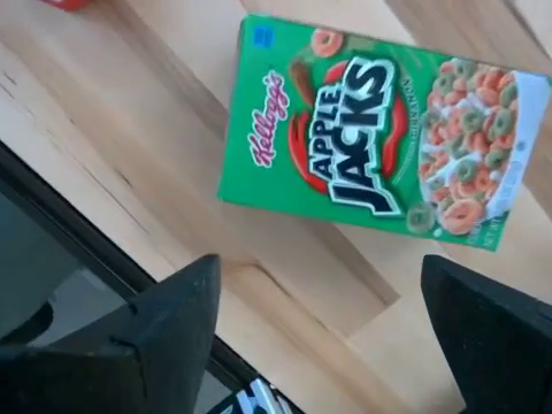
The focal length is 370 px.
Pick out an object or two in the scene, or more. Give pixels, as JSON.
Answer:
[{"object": "green cereal box", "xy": [384, 130]}]

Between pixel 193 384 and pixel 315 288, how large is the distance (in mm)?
131

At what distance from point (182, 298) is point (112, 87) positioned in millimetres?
144

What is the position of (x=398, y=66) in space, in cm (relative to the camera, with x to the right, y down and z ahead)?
(4.2, -4.8, 12.5)

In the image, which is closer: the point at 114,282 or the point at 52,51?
the point at 52,51

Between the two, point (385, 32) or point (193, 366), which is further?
point (385, 32)

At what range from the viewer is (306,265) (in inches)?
8.02

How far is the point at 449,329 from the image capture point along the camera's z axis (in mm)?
89

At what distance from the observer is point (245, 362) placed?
0.224 meters

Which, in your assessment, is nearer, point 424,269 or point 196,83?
point 424,269

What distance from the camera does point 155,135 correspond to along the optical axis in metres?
0.188

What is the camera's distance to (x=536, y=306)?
70mm

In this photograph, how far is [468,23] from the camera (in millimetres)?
167

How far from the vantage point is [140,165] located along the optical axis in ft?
0.631

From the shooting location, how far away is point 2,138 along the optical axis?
0.192 m

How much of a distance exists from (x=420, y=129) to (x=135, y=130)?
13.5 centimetres

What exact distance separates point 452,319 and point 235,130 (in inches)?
3.60

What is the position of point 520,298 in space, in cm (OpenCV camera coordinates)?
(5.0, 1.9, 7.4)
